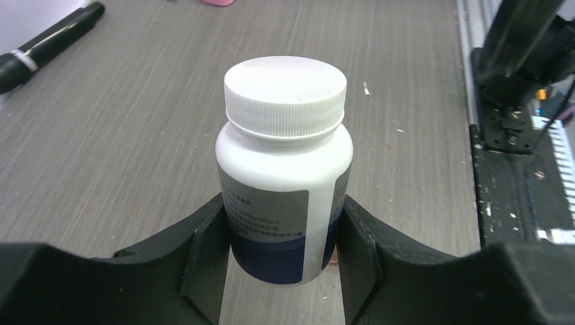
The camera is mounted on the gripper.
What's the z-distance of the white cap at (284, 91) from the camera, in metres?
~0.086 m
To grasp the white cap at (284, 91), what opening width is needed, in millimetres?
~36 mm
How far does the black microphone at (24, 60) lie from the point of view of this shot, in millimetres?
~460 mm
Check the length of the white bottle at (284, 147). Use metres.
~0.092 m
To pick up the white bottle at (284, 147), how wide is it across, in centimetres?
~4.4 cm
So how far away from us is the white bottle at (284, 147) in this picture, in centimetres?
~8.9 cm
